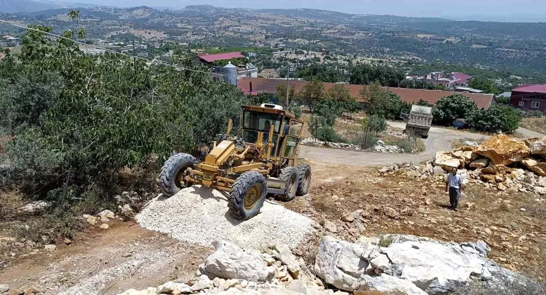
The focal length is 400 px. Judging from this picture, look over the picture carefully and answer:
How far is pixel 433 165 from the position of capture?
46.5ft

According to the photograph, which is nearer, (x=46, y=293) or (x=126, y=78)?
(x=46, y=293)

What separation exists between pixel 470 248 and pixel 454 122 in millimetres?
34550

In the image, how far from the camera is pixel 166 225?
7797mm

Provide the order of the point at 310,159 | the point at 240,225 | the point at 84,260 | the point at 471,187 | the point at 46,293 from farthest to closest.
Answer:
the point at 310,159, the point at 471,187, the point at 240,225, the point at 84,260, the point at 46,293

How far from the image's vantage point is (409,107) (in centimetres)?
4212

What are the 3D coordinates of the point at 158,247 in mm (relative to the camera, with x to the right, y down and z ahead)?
(-2047, 1775, 7062)

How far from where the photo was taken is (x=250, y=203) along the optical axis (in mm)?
8008

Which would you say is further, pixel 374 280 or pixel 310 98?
pixel 310 98

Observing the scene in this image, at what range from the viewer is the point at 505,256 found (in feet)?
24.5

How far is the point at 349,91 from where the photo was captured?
1738 inches

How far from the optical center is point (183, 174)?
8.90 m

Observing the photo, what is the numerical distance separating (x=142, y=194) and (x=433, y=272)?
6.67 metres

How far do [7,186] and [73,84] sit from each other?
2.73 m

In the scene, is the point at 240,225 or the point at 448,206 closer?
the point at 240,225

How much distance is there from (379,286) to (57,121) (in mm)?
6975

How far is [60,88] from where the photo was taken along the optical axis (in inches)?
370

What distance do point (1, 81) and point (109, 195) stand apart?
4832mm

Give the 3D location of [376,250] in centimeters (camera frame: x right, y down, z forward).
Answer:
(164, 163, 630)

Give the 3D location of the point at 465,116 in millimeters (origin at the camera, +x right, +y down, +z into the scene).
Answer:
(18245, -2944, 37625)

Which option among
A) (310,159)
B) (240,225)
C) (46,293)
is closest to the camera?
(46,293)

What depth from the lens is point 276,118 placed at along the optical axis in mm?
9234

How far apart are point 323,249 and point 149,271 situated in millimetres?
2839
